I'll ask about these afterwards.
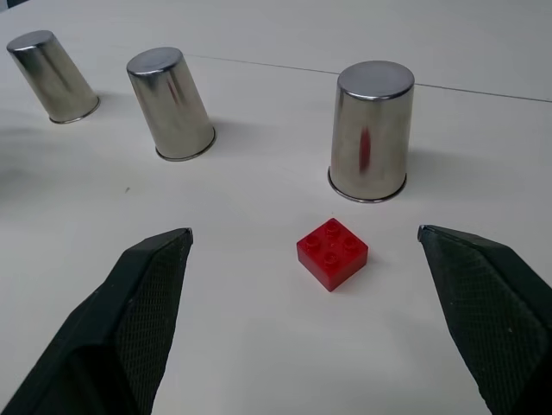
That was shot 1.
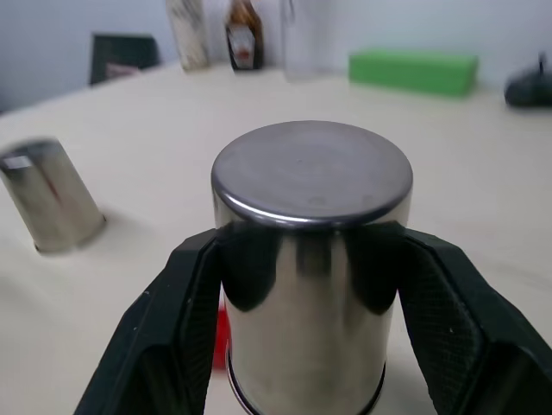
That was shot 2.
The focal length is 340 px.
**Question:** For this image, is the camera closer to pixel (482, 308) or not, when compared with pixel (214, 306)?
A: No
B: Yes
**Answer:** B

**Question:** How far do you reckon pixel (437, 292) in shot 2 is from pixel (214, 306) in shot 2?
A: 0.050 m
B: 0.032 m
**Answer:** A

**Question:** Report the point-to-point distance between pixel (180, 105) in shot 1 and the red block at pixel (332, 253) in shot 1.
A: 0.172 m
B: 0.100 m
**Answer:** A

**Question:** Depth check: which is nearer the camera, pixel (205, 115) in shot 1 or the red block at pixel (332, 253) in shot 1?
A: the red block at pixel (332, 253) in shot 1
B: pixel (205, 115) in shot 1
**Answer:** A

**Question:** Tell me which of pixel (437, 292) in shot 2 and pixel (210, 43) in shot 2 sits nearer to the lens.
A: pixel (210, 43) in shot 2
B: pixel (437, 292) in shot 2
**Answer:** B

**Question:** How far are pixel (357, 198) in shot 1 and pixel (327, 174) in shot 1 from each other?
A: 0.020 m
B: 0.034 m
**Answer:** B

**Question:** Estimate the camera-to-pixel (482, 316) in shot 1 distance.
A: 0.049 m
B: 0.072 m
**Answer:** B

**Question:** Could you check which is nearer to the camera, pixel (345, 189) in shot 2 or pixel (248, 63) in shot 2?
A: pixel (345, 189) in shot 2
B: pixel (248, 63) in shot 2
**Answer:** A

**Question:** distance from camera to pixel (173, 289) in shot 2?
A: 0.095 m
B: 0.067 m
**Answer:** B

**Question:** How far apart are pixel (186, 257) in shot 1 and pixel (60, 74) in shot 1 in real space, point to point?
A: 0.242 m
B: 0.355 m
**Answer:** B

